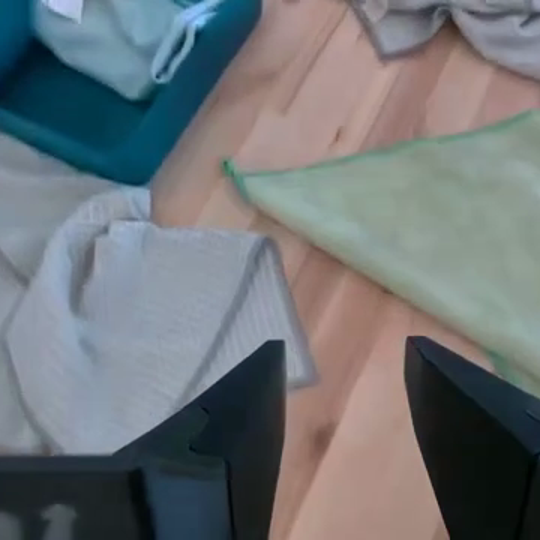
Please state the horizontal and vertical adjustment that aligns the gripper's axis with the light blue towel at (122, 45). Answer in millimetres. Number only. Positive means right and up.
(-172, 102)

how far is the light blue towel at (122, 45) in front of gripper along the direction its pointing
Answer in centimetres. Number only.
38.8

